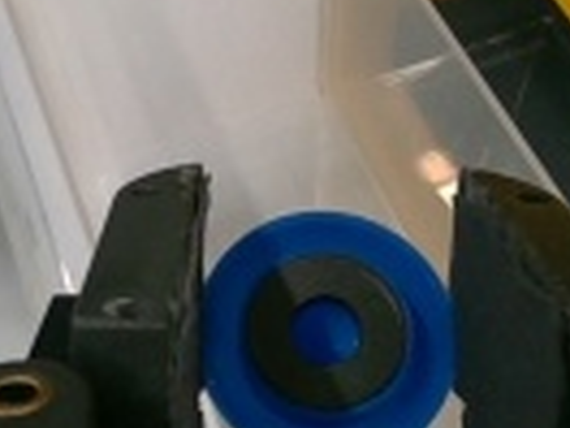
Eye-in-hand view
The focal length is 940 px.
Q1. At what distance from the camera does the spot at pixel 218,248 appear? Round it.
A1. That's 26 cm.

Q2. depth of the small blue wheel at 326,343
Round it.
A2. 9 cm from the camera.

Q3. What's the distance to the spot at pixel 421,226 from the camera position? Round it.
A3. Around 23 cm.

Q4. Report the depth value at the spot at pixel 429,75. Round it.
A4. Around 18 cm.

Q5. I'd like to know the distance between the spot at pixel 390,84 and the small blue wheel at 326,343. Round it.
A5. Close to 13 cm.

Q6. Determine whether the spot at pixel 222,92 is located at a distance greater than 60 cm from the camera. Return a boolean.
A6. False

